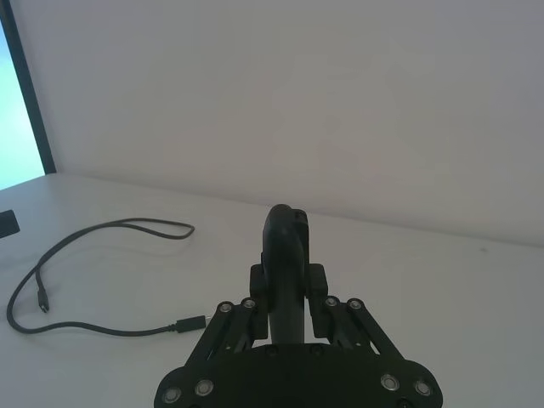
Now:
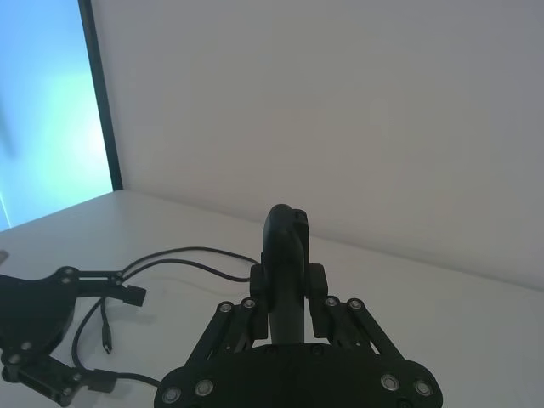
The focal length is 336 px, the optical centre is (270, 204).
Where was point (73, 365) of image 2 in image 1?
[10, 327]
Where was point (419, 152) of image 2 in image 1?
[333, 116]
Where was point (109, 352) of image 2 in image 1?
[46, 311]
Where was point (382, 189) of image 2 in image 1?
[305, 153]
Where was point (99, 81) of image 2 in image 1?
[19, 58]
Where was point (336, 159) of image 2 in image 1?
[262, 127]
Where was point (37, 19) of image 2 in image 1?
out of view
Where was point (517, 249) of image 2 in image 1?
[416, 196]
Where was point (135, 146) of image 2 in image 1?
[66, 127]
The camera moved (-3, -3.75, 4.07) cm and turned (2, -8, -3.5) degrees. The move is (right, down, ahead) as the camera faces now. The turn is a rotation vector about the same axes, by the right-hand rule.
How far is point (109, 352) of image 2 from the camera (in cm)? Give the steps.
In image 1: (46, 311)
Lens distortion: small
With the camera's turn undone = (46, 311) rotated by (-2, 8, 3.5) degrees = (101, 303)
Shift in y = 303 − 352 = -49 px
Pixels from centre = 303 − 204 = 99 px
Depth = (focal length × move down − pixels from centre × move ahead) ÷ shift = (336 × (-3.75) − 99 × 4.07) ÷ (-49) = (-1260 − 402.93) ÷ (-49) = -1662.93 ÷ (-49) = 33.9 cm
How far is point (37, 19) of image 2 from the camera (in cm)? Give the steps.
In image 1: out of view, so can't triangulate
Estimated depth ≈ 79.3 cm
